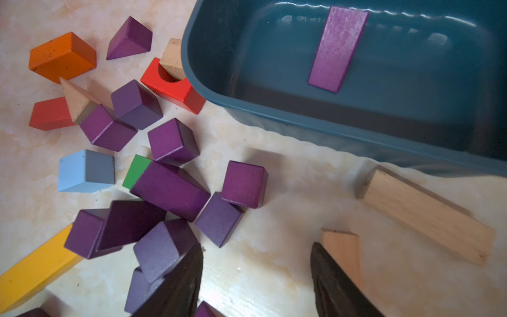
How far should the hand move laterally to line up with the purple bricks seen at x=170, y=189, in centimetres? 7.2 cm to the left.
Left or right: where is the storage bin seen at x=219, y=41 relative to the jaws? Left.
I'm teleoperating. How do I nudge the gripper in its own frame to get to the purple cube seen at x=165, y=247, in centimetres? 6.8 cm to the left, 3.1 cm down, 2.6 cm forward.
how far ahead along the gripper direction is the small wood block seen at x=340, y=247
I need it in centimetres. About 2.2 cm.
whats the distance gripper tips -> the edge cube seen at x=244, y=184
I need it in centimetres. About 4.9 cm.
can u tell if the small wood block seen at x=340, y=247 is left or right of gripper Right.
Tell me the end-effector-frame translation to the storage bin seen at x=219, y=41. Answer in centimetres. 3.4 cm to the left, 10.0 cm up, 12.4 cm forward.
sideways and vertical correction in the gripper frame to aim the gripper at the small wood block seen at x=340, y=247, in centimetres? 6.0 cm to the right, 2.4 cm down.
